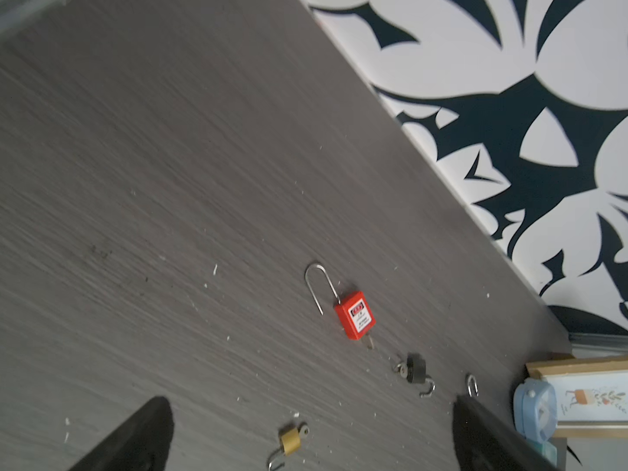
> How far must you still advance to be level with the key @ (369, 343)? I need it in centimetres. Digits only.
24.2
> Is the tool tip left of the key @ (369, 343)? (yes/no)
yes
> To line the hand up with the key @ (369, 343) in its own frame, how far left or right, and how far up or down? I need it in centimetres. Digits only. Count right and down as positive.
[8.7, 20.1]
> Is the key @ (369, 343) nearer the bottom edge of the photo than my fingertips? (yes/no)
no
